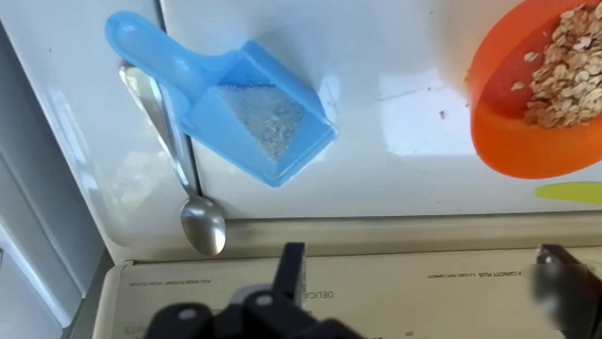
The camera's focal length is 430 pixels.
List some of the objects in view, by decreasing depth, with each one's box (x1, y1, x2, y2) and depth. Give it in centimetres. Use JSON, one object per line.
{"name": "silver metal spoon", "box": [119, 65, 226, 256], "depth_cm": 34.3}
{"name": "blue plastic scoop", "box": [105, 12, 337, 187], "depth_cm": 27.4}

